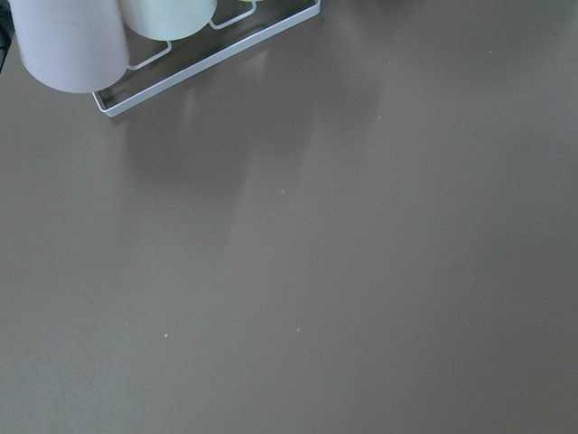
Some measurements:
- Of the surface at x=543, y=349 and the surface at x=88, y=51, which one is farther from the camera?
- Measured from the camera, the farther of the surface at x=88, y=51 and the surface at x=543, y=349 is the surface at x=543, y=349.
- What is the distance between the camera and the surface at x=261, y=335?
- The image puts the surface at x=261, y=335 at a depth of 37.1 centimetres.
- Estimate how far from the lens the surface at x=56, y=411 is.
- The range from the camera to the surface at x=56, y=411 is 37.6 centimetres.
- From the camera, how far is the surface at x=221, y=402?
- Looking through the camera, the surface at x=221, y=402 is about 36.8 centimetres away.
- Determine whether the surface at x=516, y=140 is positioned at a distance of less than 50 centimetres from the camera. True or false?
- True
- How far from the camera would you say the surface at x=416, y=228 is?
- From where the picture was taken, the surface at x=416, y=228 is about 37.1 centimetres away.
